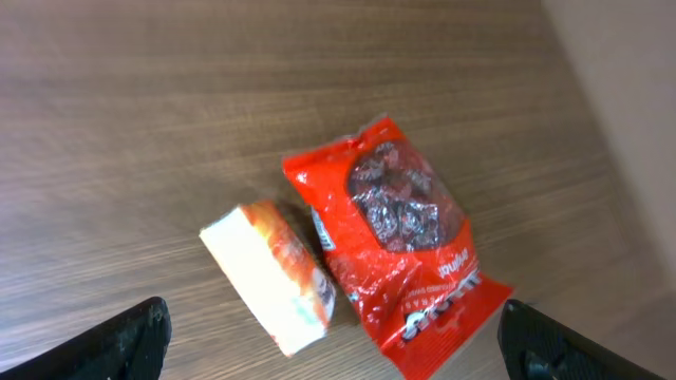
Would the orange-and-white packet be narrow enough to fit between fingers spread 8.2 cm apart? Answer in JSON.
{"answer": true}
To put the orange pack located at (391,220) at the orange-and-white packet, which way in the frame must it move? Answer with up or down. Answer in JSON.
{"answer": "down"}
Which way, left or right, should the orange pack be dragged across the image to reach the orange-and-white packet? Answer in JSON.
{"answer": "left"}
